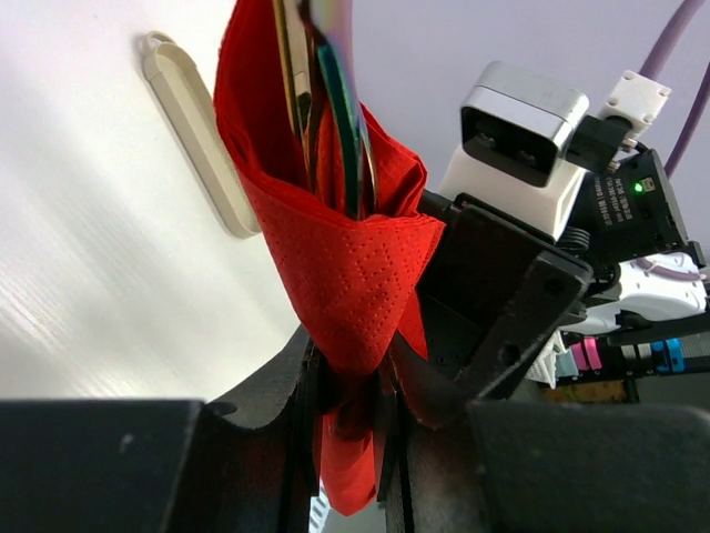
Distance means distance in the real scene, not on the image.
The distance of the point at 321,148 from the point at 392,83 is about 63.9cm.
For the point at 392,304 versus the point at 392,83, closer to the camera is the point at 392,304.
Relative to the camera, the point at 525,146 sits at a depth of 17.1cm.
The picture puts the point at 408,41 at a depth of 61.7cm.
